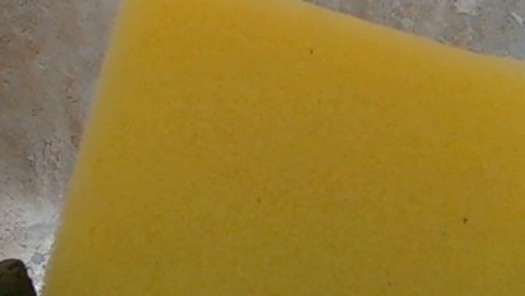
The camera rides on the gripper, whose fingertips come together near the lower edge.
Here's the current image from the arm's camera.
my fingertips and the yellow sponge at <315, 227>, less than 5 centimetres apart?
yes
